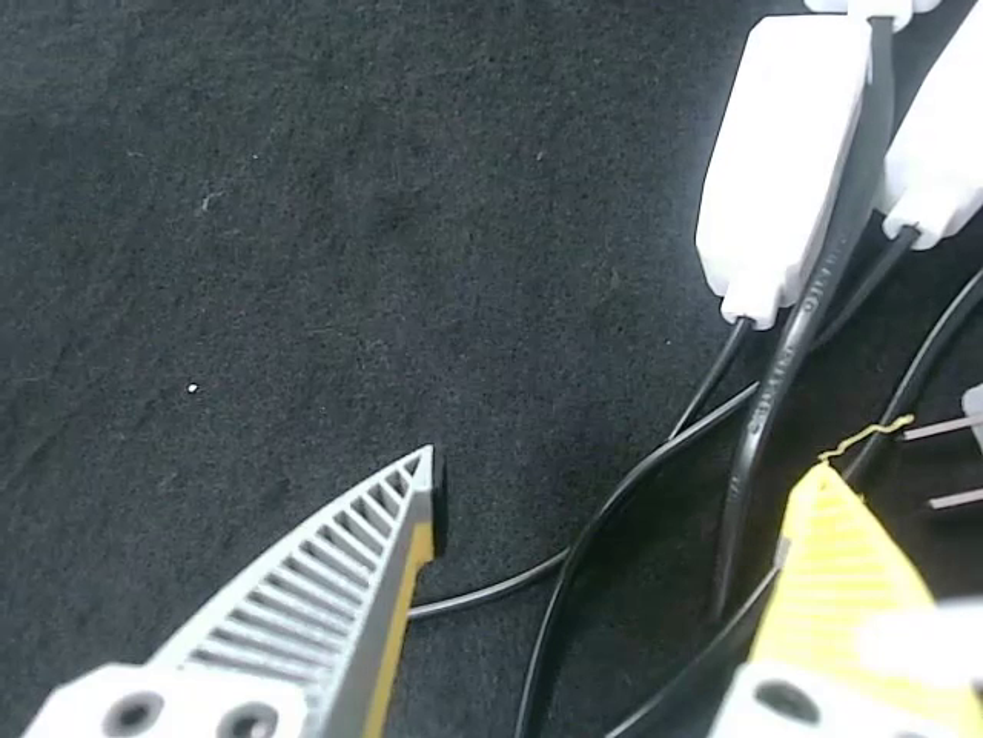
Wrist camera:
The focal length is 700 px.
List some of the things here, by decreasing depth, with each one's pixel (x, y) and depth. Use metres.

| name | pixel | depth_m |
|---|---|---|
| black cable | [741, 329] | 0.139 |
| black cable | [957, 312] | 0.137 |
| black cable | [734, 635] | 0.136 |
| black cable | [862, 169] | 0.132 |
| white power adapter | [933, 185] | 0.127 |
| white power adapter | [773, 177] | 0.126 |

